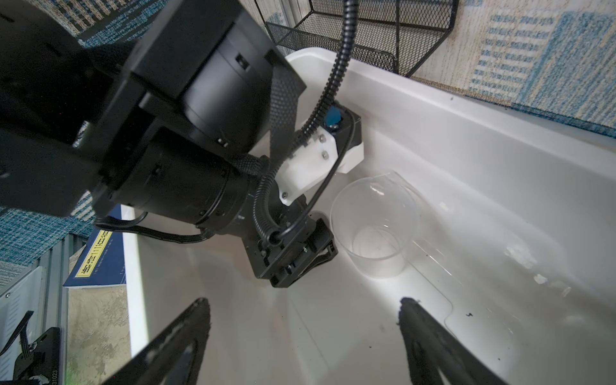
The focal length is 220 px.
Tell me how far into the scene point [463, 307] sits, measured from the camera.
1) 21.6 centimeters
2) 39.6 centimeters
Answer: 1) 21.6 centimeters
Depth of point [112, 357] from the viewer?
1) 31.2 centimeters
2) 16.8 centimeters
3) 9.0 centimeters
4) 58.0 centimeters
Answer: 1) 31.2 centimeters
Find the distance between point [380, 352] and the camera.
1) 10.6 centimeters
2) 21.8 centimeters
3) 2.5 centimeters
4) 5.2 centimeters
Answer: 2) 21.8 centimeters
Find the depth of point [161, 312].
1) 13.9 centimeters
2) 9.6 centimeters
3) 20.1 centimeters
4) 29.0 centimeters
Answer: 1) 13.9 centimeters
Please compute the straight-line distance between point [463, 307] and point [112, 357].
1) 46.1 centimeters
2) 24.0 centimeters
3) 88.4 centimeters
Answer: 1) 46.1 centimeters
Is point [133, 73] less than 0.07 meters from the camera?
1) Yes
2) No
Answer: 2) No
